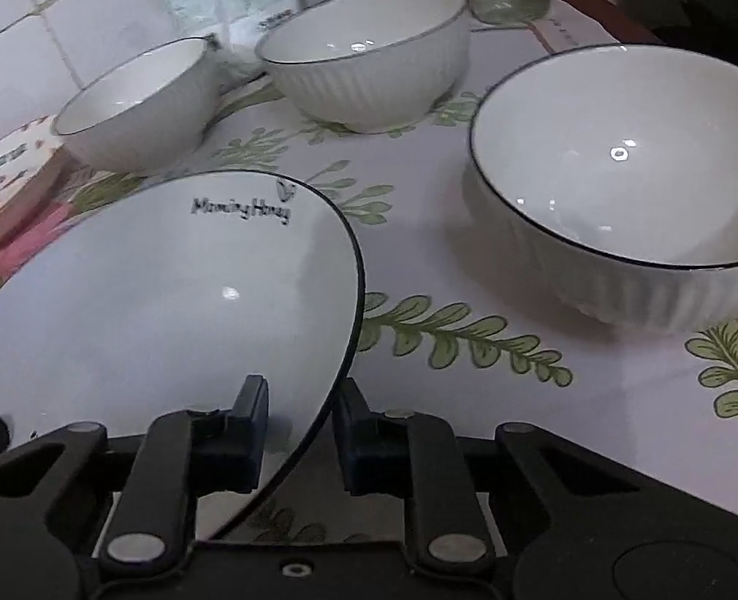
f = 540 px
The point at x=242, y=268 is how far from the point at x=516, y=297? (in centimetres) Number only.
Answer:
10.9
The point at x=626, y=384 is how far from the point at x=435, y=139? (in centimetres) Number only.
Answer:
18.1
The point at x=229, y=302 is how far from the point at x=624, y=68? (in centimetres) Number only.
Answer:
17.9
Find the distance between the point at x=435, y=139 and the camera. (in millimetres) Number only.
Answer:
300
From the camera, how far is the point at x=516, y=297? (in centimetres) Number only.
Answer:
21.5
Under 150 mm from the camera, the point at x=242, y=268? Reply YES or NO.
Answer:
NO
